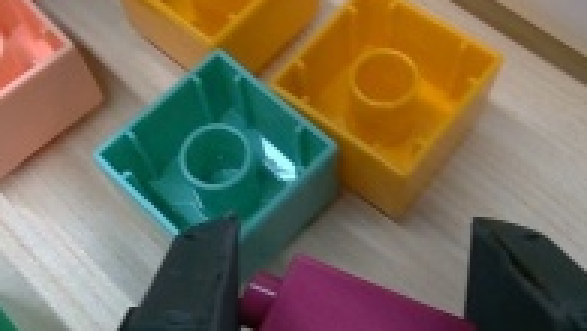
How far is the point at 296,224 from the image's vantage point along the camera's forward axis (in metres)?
0.125

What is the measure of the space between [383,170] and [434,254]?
2.5 cm

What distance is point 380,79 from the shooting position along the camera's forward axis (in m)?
0.130

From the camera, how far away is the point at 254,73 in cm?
14.6

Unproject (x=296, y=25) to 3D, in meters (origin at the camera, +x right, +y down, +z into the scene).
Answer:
(0.001, -0.030, 0.147)

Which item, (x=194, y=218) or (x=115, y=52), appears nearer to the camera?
(x=194, y=218)

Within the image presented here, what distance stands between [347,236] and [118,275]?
47mm

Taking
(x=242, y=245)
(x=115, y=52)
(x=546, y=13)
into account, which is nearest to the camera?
(x=242, y=245)

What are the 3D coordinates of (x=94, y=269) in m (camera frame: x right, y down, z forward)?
(-0.040, 0.021, 0.132)

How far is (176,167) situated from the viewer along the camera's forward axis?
133 millimetres

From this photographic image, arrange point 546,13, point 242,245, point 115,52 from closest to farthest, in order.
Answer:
1. point 242,245
2. point 546,13
3. point 115,52

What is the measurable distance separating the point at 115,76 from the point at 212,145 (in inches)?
1.68

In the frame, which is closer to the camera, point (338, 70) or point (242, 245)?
point (242, 245)

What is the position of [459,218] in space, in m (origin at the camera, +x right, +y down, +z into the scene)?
(0.034, 0.011, 0.132)

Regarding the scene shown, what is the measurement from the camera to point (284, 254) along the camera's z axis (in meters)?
0.130

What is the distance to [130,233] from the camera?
5.33 inches

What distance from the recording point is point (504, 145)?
0.139 m

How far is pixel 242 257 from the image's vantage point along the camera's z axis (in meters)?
0.116

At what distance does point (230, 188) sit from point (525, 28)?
0.268 feet

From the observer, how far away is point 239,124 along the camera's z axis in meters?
0.137

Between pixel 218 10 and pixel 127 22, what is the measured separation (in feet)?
0.103

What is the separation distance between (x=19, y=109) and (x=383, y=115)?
0.231 feet

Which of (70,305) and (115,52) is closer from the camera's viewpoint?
(70,305)
